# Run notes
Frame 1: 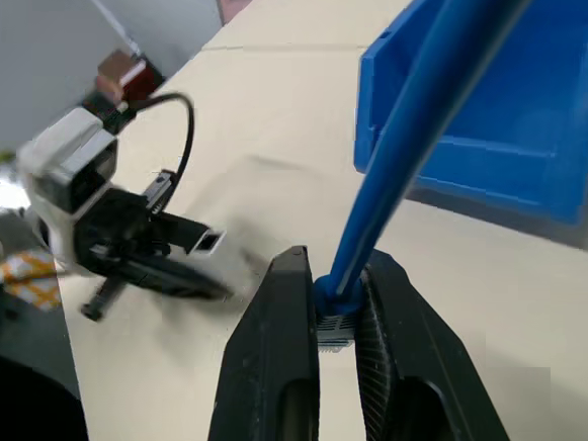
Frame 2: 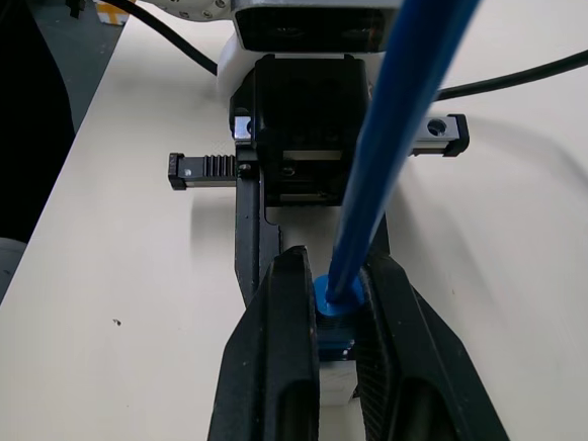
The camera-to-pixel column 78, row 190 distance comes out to 7.0 in.
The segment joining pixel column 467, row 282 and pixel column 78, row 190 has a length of 6.7 in.
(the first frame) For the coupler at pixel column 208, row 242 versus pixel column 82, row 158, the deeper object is the coupler at pixel column 208, row 242.
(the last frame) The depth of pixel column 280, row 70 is 4.7 in.
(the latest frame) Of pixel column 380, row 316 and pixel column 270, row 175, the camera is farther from pixel column 270, row 175.
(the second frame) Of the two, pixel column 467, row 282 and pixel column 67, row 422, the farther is pixel column 467, row 282.
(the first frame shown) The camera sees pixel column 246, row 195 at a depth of 13.2 in.
